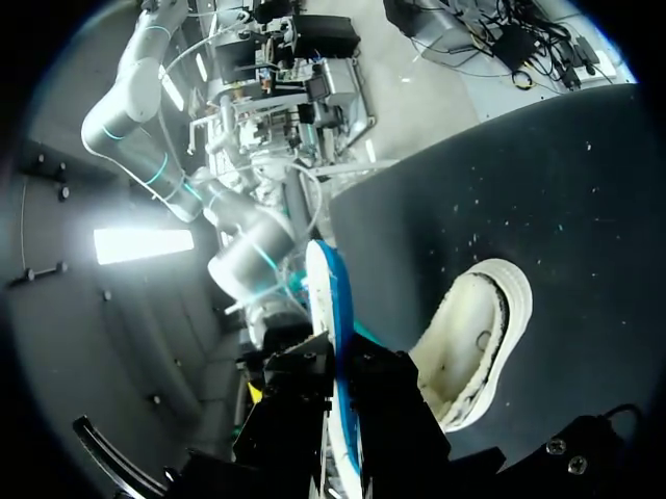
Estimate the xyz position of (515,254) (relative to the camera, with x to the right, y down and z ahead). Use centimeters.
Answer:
(15.3, -0.1, 14.5)

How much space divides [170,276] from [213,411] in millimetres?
2491

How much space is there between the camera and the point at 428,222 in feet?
0.850

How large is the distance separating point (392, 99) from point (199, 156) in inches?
181.34

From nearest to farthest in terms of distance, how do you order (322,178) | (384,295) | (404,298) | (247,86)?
1. (404,298)
2. (384,295)
3. (322,178)
4. (247,86)

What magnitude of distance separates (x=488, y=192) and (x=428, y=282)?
0.527 ft

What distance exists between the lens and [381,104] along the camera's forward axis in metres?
1.354

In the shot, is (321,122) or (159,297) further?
(159,297)

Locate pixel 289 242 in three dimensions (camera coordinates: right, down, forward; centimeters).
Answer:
(-8.7, -2.3, 38.0)

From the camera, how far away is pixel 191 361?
9.761 ft

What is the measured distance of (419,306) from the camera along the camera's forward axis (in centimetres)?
32.5

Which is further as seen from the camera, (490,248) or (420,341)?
(420,341)

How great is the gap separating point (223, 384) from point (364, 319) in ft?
14.140

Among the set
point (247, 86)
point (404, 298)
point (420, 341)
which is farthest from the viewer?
point (247, 86)

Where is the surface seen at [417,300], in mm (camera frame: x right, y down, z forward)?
(124, 72, 329)

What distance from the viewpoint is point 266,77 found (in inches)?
62.84

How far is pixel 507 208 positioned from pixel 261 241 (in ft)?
1.135

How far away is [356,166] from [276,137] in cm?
288.5

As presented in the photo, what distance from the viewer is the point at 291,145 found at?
319.8 cm

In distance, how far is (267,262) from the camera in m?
0.361

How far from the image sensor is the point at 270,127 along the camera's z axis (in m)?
3.288

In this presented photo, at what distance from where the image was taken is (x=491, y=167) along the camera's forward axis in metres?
0.147

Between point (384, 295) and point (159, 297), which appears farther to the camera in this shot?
point (159, 297)
